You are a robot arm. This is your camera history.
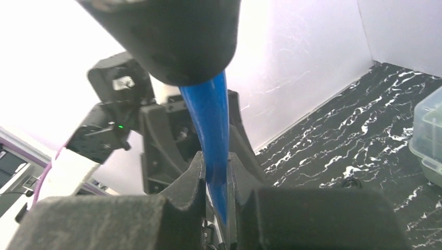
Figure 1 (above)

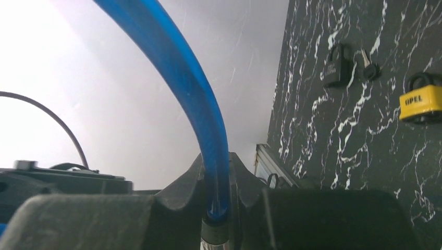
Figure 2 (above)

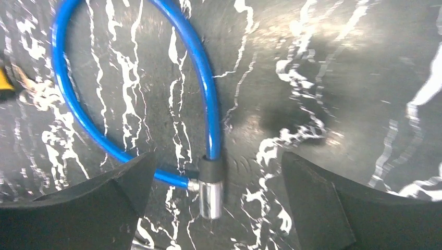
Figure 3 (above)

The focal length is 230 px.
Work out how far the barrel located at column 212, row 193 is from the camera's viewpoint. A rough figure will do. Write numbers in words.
twenty-one centimetres
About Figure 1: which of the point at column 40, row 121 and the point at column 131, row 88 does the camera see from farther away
the point at column 40, row 121
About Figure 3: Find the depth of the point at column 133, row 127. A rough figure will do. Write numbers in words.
twenty-five centimetres
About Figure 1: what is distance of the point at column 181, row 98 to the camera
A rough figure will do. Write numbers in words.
twenty-five centimetres
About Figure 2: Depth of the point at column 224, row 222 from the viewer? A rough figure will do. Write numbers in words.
twelve centimetres
